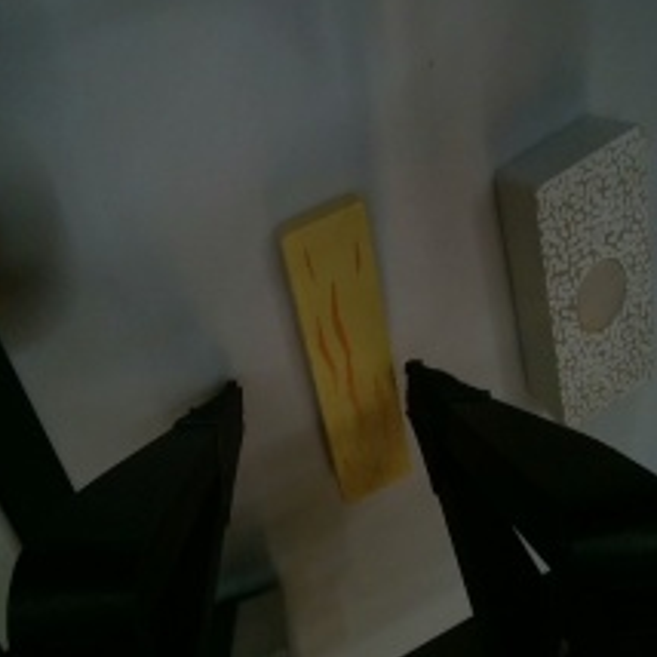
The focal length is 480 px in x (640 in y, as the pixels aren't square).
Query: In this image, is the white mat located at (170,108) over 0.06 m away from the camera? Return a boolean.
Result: true
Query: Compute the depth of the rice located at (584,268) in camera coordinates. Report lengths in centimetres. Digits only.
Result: 14.2
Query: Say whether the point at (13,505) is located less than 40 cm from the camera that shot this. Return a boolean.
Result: true
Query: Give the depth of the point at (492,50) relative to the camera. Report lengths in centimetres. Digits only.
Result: 13.3
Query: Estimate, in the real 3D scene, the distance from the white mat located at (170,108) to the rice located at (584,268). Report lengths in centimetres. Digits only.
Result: 12.1
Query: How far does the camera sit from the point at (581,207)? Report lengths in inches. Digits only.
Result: 5.3
